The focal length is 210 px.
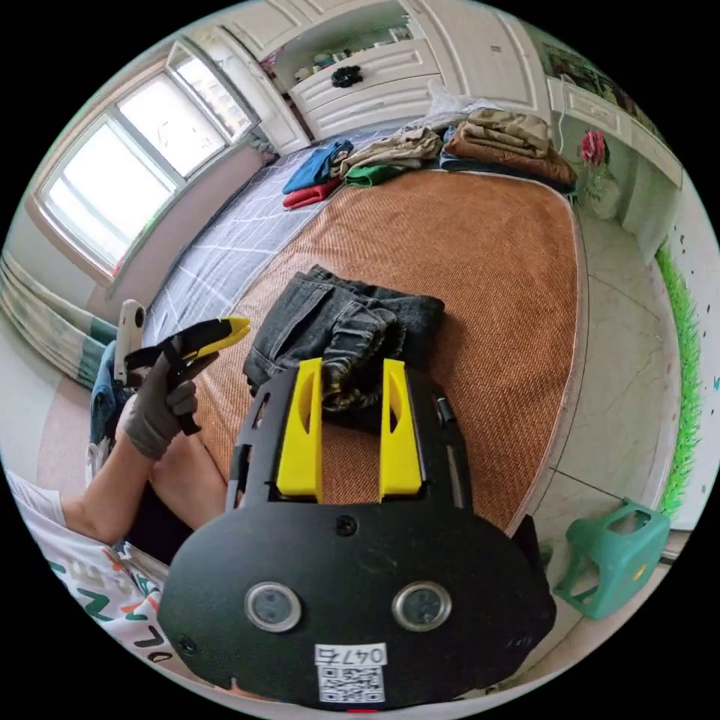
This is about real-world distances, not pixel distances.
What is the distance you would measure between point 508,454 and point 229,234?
4.590 feet

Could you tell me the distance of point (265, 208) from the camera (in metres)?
0.829

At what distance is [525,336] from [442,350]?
0.111m

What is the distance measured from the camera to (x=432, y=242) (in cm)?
33.6

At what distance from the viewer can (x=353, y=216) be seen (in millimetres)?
472

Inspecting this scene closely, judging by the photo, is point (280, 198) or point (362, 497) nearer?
point (362, 497)

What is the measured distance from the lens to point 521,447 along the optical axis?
17.5cm

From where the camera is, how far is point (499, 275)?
263 millimetres

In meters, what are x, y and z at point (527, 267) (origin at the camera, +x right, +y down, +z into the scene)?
(0.261, -0.156, 0.250)

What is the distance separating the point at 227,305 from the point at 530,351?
69.1cm

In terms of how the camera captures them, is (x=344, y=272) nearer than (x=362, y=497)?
No

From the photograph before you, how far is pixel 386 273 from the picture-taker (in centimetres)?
34.2

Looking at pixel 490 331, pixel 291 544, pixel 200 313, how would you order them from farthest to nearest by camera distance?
1. pixel 200 313
2. pixel 490 331
3. pixel 291 544

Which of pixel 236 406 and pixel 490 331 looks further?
pixel 236 406

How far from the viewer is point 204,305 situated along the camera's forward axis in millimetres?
611

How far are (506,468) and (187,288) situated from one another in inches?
52.95

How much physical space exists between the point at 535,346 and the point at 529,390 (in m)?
0.057

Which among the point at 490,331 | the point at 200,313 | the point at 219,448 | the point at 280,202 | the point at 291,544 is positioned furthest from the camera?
the point at 280,202

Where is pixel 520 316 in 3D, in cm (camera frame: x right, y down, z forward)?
(20.9, -6.5, 22.8)

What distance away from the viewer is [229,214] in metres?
1.188

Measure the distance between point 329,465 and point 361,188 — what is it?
736 millimetres

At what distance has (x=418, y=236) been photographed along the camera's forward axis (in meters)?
0.355

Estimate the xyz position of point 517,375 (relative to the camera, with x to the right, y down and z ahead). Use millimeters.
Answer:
(177, 10, 203)
